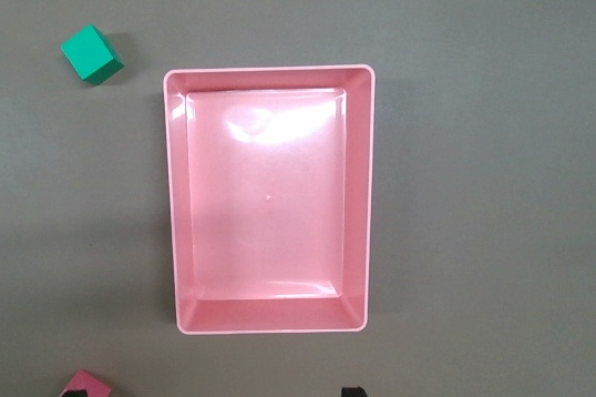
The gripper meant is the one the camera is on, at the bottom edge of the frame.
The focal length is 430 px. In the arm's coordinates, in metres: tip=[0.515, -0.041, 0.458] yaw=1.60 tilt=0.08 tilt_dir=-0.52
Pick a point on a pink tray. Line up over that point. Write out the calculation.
Pink tray: pixel (173, 192)
Where the gripper would land: (247, 219)
Error right in the image ≈ -0.088 m
Error up in the image ≈ 0.047 m
Image right, in the arm's axes = (cos(yaw), sin(yaw)) = (cos(1.60), sin(1.60)) = (-0.029, 1.000)
Image up, in the arm's axes = (-sin(yaw), cos(yaw)) = (-1.000, -0.029)
Move = error right × image right + error up × image up = -0.088 × (-0.029, 1.000) + 0.047 × (-1.000, -0.029) = (-0.044, -0.089) m
Target = tip + move = (0.515, -0.041) + (-0.044, -0.089) = (0.471, -0.130) m
Length of the move = √((-0.044)² + (-0.089)²) = 0.099 m
Already lined up (within 0.02 m)? 0.099 ≥ 0.02, so no
